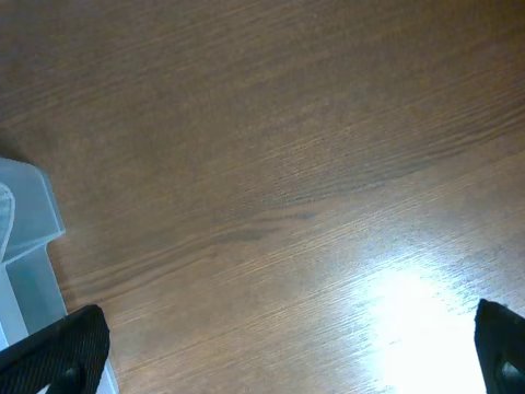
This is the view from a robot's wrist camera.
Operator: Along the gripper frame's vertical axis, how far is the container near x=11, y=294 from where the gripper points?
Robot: 0.070m down
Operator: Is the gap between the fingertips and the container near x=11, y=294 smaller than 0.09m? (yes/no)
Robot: no
